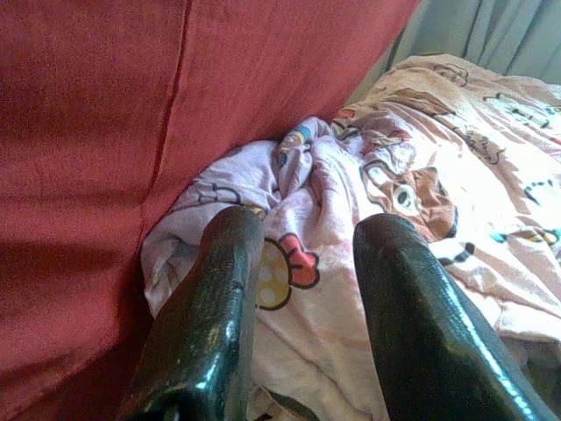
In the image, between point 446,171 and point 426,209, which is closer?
point 426,209

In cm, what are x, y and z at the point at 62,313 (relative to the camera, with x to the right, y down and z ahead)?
(-16.0, 7.5, 25.6)

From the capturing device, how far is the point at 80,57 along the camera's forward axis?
145mm

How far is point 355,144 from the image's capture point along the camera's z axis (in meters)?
0.707

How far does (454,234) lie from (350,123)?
464mm

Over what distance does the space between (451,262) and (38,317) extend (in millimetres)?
386

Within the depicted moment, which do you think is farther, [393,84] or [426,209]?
[393,84]

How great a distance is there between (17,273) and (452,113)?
0.937 meters

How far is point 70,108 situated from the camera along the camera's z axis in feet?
0.515

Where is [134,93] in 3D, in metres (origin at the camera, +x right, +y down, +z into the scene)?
(-0.077, -0.062, 0.183)

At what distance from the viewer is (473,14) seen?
1.257m

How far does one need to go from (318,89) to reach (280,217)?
0.253 metres

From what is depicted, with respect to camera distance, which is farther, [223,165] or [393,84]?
[393,84]

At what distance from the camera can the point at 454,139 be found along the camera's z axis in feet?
2.451

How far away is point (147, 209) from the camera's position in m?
0.302

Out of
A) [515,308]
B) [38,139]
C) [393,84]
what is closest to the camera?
[38,139]

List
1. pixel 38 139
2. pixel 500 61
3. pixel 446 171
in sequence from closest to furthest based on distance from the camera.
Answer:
pixel 38 139 → pixel 446 171 → pixel 500 61

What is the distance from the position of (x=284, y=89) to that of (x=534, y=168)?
60.8 centimetres

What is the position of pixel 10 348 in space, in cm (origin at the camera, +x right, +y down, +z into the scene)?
(-16.9, 8.6, 22.0)

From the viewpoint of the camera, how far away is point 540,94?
112.1 centimetres

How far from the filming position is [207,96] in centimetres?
25.7

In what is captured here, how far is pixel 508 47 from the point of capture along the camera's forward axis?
128.4 centimetres

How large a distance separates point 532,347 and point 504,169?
455 mm
